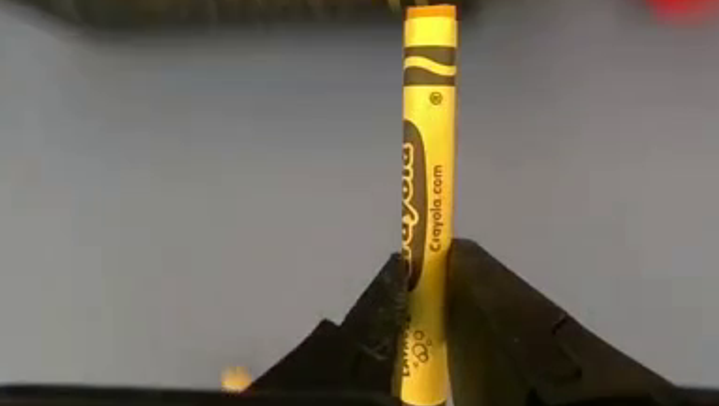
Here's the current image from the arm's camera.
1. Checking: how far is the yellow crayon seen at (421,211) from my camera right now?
That's 9.8 centimeters.
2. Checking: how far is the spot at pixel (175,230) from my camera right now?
That's 18.2 centimeters.
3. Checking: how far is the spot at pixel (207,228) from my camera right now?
That's 18.1 centimeters.
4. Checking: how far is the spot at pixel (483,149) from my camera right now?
That's 17.6 centimeters.
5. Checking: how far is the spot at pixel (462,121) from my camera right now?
That's 17.8 centimeters.
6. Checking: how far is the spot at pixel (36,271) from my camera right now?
That's 18.5 centimeters.
